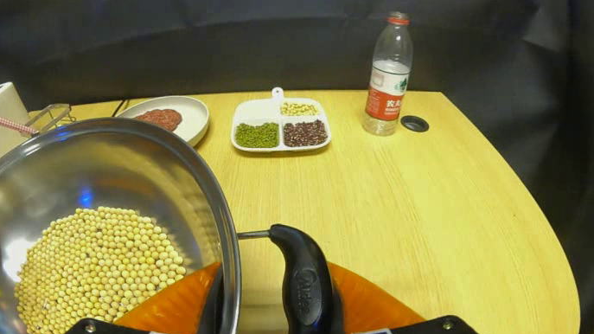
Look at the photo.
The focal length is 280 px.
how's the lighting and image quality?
the table is brightly lit against a dark backdrop, and the picture is fairly clear but a bit soft.

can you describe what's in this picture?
a gripper with orange fingers is over a light wooden table, with a metal pan of yellow beans on the left, a white divided dish of different beans, a plate with something reddish-brown on it, and a clear plastic bottle with a red and white label.

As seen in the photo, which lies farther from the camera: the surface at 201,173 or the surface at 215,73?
surface at 215,73

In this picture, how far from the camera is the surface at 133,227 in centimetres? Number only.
18.9

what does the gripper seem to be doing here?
it seems to be holding or moving a metal pan of yellow beans by its black handle.

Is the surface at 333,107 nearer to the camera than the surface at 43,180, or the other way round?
surface at 43,180

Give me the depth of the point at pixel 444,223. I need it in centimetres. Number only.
31.2

